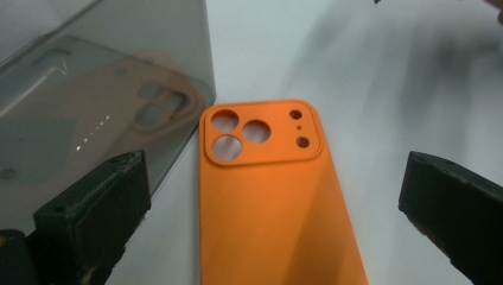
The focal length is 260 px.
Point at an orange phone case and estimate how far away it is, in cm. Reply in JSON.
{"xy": [278, 240], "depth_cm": 12.3}
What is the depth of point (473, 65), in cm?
20.3
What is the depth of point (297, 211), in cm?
13.0
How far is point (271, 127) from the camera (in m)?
0.15
